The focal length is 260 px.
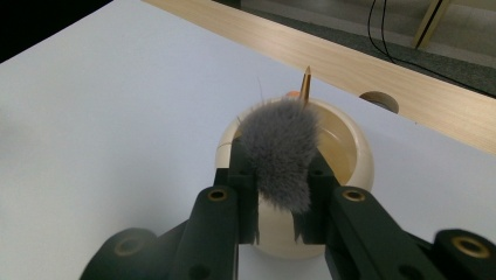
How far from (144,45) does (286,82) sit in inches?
9.80

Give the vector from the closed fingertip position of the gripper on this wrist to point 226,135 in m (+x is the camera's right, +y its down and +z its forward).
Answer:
(-0.023, -0.010, 0.063)

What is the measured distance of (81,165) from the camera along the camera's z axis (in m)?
0.295

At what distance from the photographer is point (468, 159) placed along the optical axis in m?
0.246

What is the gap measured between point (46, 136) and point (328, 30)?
1537 millimetres

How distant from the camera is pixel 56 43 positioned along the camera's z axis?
45.0 centimetres

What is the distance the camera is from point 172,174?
0.274 metres

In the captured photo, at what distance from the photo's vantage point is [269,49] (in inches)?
16.07

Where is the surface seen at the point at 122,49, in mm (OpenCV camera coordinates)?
(-207, -148, 417)

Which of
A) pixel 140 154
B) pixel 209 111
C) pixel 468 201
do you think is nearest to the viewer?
pixel 468 201

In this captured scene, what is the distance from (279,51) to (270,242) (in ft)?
1.024

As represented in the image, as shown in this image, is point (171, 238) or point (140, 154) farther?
point (140, 154)

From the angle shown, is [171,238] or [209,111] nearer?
[171,238]

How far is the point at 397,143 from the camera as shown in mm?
264

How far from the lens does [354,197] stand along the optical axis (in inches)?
2.81

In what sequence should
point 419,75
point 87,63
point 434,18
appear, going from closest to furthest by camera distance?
point 419,75 < point 87,63 < point 434,18

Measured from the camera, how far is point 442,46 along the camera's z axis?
128.2cm

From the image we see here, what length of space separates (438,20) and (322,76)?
123.9 cm

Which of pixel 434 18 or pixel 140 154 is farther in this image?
pixel 434 18

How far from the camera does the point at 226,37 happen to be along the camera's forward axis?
0.440 meters

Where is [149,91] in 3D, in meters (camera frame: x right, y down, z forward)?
(-0.135, -0.066, 0.352)

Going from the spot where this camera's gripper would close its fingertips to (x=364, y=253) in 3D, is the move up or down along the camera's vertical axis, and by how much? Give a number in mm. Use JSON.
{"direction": "down", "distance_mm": 17}

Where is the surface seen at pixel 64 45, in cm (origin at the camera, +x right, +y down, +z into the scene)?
(-32.3, -16.7, 44.5)

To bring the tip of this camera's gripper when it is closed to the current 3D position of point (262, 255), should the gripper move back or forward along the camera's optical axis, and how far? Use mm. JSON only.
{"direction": "forward", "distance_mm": 106}

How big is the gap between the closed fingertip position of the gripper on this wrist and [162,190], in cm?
18.7

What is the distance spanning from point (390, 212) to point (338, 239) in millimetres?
192
